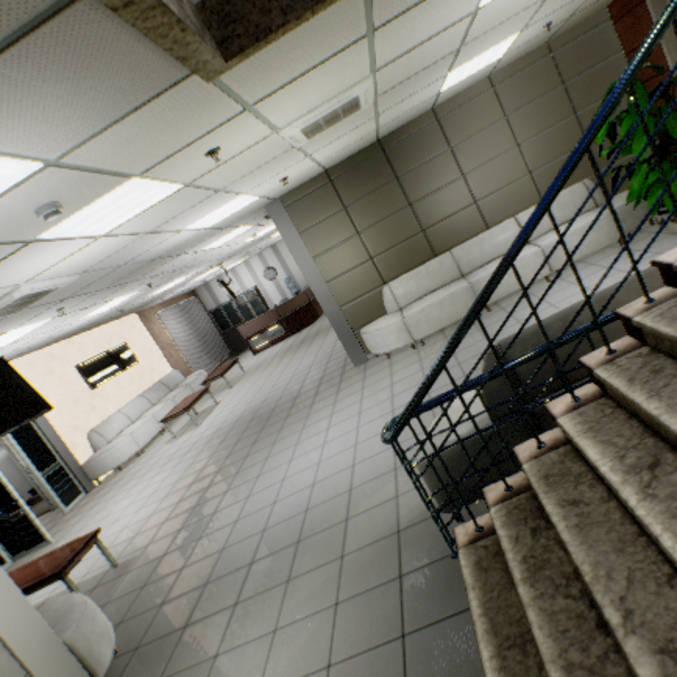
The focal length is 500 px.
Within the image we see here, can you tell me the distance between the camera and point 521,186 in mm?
8291

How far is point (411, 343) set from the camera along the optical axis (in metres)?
8.28

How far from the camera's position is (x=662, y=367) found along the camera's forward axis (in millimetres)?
2351

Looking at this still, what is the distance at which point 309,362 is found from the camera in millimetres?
11988

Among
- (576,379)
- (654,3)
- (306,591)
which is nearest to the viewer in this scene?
(576,379)

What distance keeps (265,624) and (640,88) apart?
700cm

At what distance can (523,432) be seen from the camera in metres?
3.28

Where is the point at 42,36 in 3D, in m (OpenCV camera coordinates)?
(-1.06, -1.09, 1.88)

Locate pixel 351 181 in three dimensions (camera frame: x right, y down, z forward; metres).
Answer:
(0.24, -2.65, 8.53)

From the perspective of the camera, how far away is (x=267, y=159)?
18.3 feet

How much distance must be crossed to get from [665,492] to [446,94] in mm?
7150

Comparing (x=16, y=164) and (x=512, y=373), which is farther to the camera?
(x=512, y=373)

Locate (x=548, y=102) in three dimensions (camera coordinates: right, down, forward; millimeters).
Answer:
(3409, -3816, 7958)

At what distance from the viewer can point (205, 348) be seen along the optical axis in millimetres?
19592

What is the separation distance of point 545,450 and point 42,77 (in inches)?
120

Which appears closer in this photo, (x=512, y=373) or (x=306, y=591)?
(x=512, y=373)

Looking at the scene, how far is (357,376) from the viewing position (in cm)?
859

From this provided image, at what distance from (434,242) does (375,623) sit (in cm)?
670

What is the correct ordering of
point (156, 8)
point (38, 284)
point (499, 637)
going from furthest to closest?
point (38, 284)
point (499, 637)
point (156, 8)

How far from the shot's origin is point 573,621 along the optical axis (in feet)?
6.52

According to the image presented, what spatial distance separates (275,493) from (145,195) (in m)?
3.45

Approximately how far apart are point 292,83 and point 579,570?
11.5ft

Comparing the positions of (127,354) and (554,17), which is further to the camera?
(127,354)
